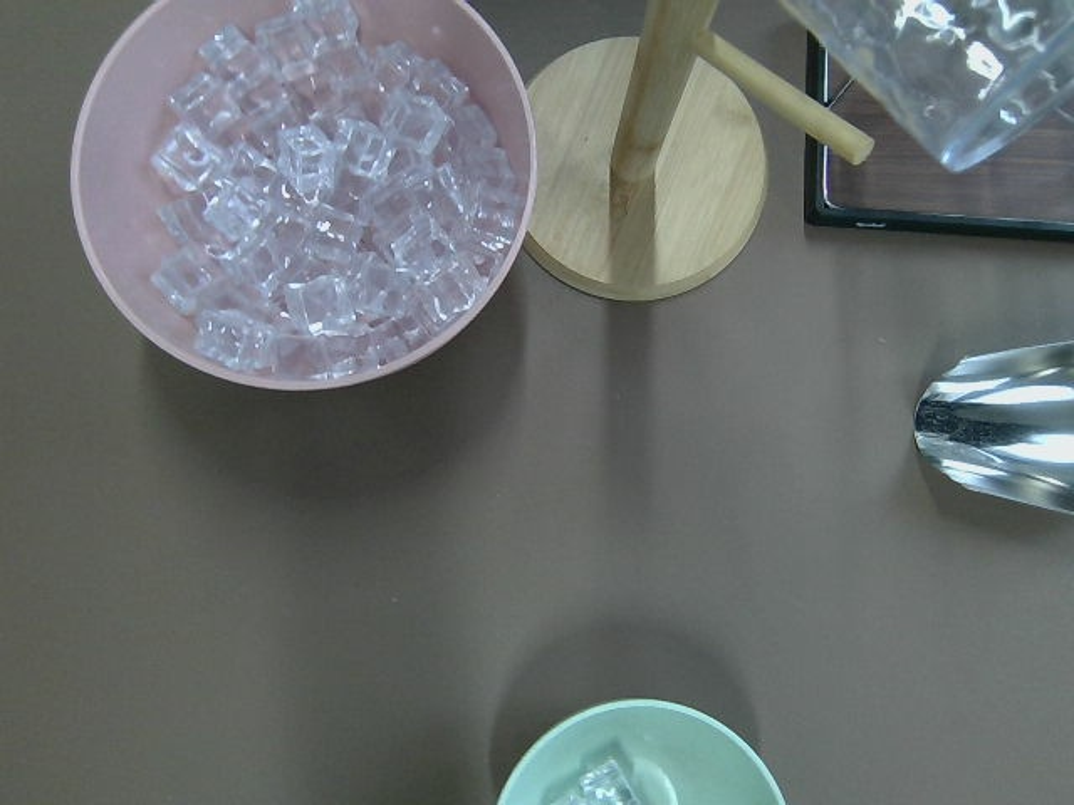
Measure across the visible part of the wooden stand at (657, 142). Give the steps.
Real size: about 14.4 cm
Edge pixels: (582, 47), (741, 249)
Size in the image = sqrt((741 - 582)^2 + (249 - 47)^2) = 257 px
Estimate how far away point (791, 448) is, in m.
0.42
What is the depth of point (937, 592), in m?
0.41
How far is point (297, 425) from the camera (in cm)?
40.9
